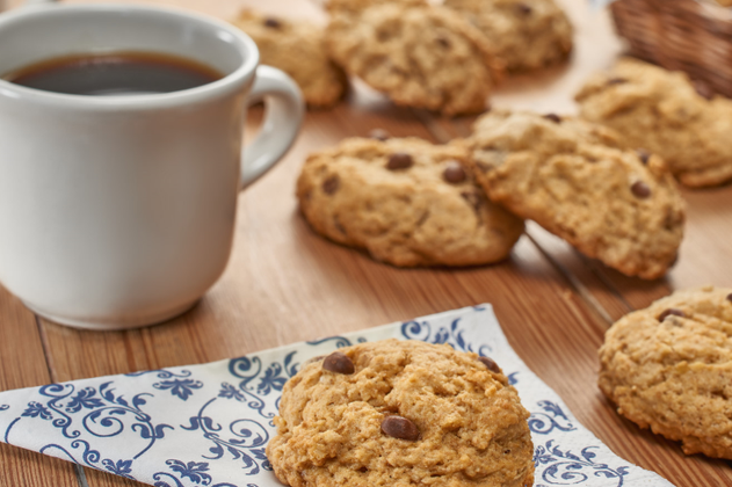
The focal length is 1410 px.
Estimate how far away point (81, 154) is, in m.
0.368
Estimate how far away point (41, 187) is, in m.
0.374
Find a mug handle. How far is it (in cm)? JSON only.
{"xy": [273, 122], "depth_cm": 44.4}
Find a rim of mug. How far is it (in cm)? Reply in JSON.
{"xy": [87, 100], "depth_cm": 36.0}
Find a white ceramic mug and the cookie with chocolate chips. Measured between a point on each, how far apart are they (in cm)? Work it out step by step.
White ceramic mug: pixel (115, 160), depth ≈ 37.0 cm
Cookie with chocolate chips: pixel (404, 430), depth ≈ 34.3 cm
Offset across the image ≈ 10.1 cm
Depth offset = 37.0 - 34.3 = 2.7 cm
Total distance = √(offset across the image² + depth offset²) = √(10.1² + 2.7²) = 10.5 cm
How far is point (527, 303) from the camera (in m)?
0.446
